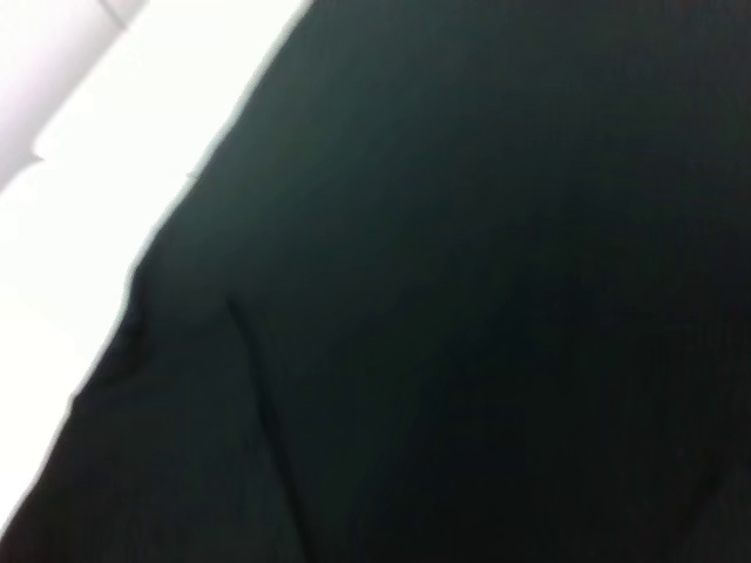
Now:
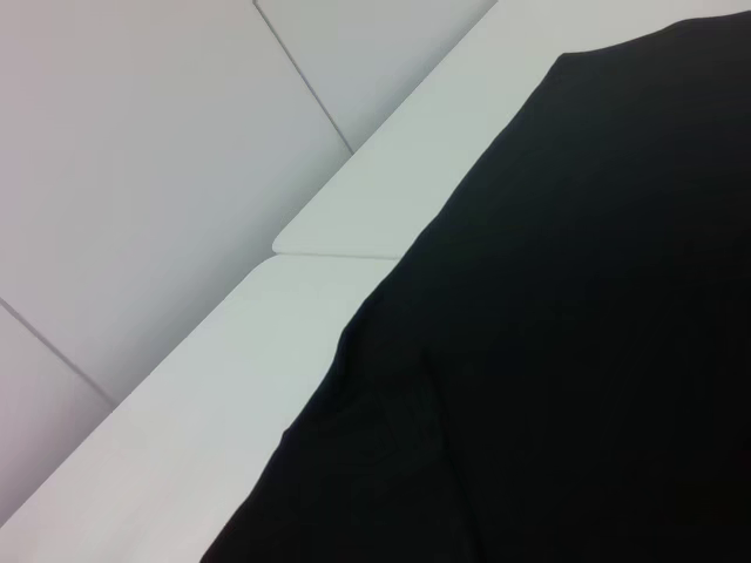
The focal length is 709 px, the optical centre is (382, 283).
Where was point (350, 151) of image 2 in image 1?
[119, 25]
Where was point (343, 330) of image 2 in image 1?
[129, 268]
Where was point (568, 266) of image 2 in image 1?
[380, 197]
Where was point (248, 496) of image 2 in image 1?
[32, 480]
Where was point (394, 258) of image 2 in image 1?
[186, 175]
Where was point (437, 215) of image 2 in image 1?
[232, 122]
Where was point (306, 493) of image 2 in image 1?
[103, 474]
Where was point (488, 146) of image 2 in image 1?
[285, 36]
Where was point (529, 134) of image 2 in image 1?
[331, 25]
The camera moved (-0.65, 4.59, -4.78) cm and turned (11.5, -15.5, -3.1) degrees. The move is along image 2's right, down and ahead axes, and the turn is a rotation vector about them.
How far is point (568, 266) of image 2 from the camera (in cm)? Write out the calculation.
Match in image 1: (380, 197)
Lens distortion: small
Without the rotation = (380, 197) rotated by (-11.5, 15.5, 3.1) degrees = (578, 346)
Shift in y = 346 - 266 = 80 px
Pixels from centre = 346 - 283 = 63 px
Depth = (focal length · move down - pixels from centre · move ahead) / shift = (709 · 4.59 - 63 · (-4.78)) / 80 = (3254.31 - (-301.14)) / 80 = 3555.45 / 80 = 44.4 cm
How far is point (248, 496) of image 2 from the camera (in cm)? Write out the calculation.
Match in image 1: (32, 480)
Lens distortion: small
Without the rotation = (32, 480) rotated by (-11.5, 15.5, 3.1) degrees = (218, 603)
Shift in y = 603 - 496 = 107 px
Pixels from centre = 603 - 283 = 320 px
Depth = (focal length · move down - pixels from centre · move ahead) / shift = (709 · 4.59 - 320 · (-4.78)) / 107 = (3254.31 - (-1529.6)) / 107 = 4783.91 / 107 = 44.7 cm
